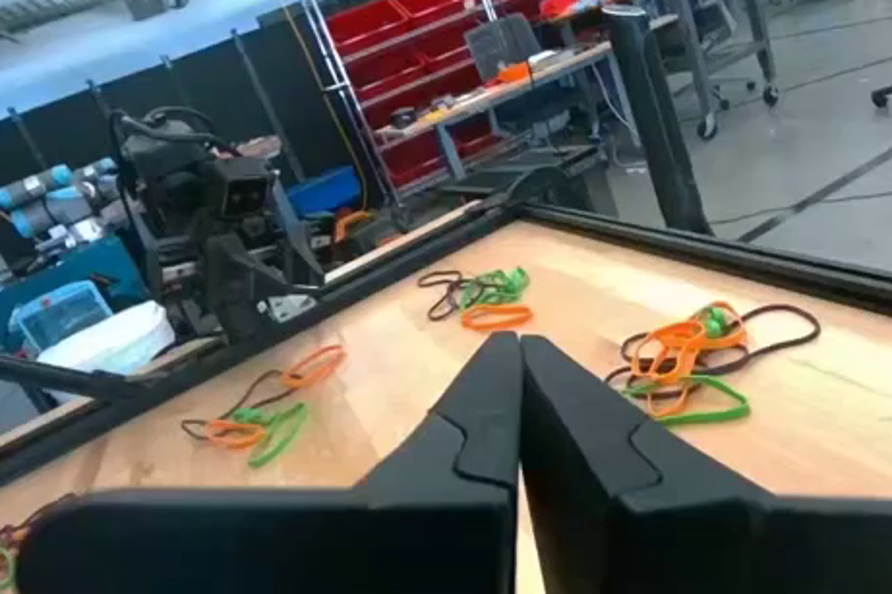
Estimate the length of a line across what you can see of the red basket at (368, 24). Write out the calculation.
Physical size ≈ 44.3 cm
Endpoints: (333, 38), (402, 12)
Apparent size = √((402 − 333)² + (38 − 12)²) = 74 px
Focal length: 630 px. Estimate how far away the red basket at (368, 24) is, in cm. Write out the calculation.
Depth = focal length × physical size / apparent size = 630 × 44.3 / 74 = 377.1 cm
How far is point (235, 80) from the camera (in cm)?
387.2
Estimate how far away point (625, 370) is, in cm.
42.8
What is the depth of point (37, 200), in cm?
251.5
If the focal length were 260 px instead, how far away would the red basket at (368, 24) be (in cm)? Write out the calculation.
Depth = focal length × physical size / apparent size = 260 × 44.3 / 74 = 155.6 cm
